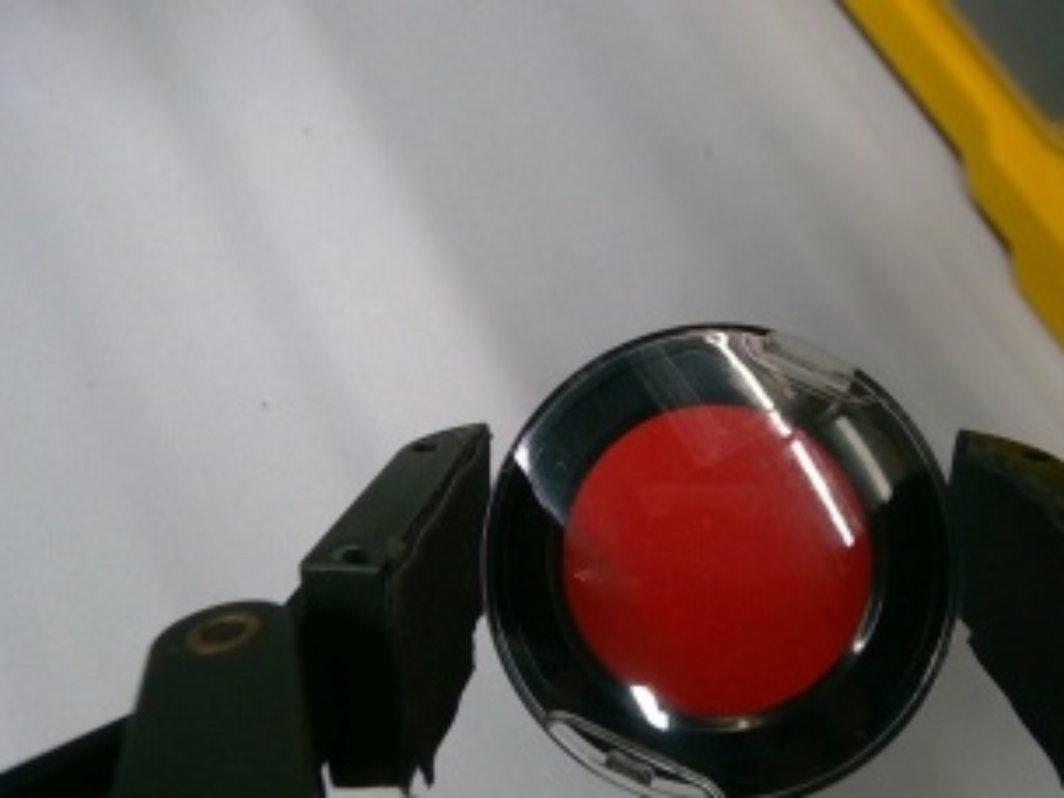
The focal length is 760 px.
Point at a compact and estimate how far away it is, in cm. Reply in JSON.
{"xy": [719, 558], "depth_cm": 8.3}
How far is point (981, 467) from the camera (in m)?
0.088
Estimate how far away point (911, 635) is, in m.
0.083
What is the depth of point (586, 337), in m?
0.185
